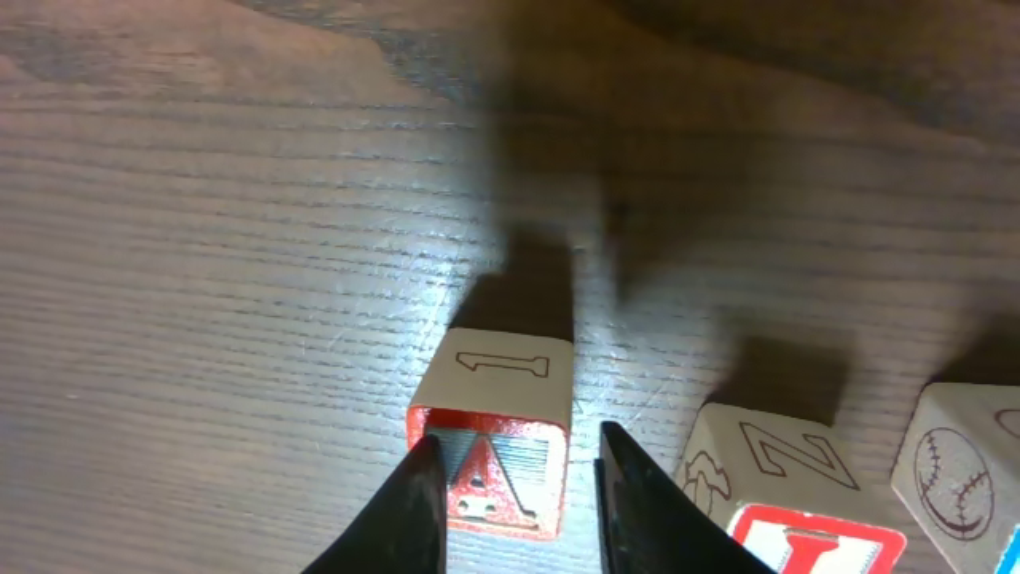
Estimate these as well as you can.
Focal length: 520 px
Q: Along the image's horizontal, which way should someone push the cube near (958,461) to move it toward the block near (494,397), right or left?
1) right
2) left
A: 2)
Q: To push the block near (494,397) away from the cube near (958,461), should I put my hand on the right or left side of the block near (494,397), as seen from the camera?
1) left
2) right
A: 2)
